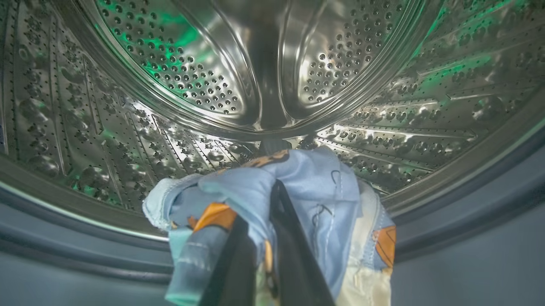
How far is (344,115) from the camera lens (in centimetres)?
35.2

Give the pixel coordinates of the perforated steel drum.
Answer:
[273,63]

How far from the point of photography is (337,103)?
1.171ft

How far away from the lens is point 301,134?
0.378 metres

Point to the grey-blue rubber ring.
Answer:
(468, 220)

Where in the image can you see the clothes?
(314, 195)

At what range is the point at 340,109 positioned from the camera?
1.169 feet
